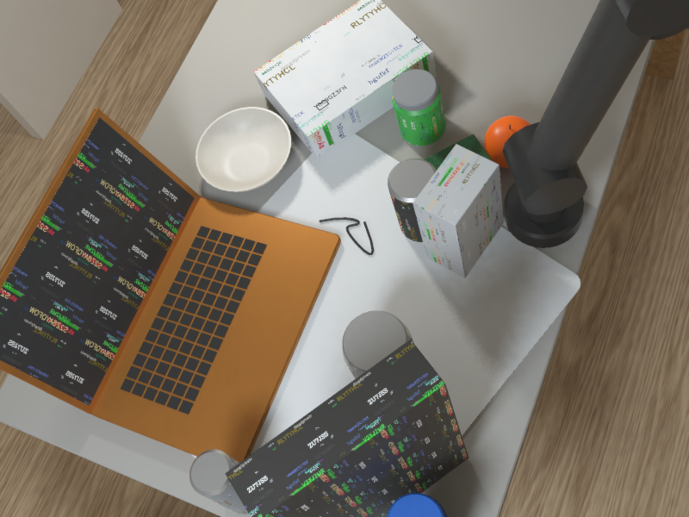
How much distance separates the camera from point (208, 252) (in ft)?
4.059

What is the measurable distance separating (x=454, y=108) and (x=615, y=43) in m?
0.453

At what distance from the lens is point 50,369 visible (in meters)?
1.108

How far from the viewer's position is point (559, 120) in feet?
3.117

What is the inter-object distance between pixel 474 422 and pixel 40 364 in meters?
0.560

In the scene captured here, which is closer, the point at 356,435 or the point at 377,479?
the point at 356,435

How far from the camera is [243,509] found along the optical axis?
104.5 centimetres

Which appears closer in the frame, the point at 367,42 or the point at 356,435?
the point at 356,435

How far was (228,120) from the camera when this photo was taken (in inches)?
51.79

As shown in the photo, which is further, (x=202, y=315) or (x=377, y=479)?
(x=202, y=315)

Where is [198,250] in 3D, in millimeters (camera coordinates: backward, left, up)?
(-1243, 213, 12)

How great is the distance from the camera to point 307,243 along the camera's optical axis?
1.211 meters

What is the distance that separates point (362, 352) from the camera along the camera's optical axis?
998 millimetres

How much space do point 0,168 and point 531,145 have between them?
5.909 feet

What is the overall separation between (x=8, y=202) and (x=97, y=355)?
4.321 ft

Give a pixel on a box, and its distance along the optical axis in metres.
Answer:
(343, 74), 1.266 metres

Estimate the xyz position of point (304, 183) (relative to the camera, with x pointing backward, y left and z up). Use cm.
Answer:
(-127.0, 6.0, 11.1)

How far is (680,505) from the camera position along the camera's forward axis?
1.652 m
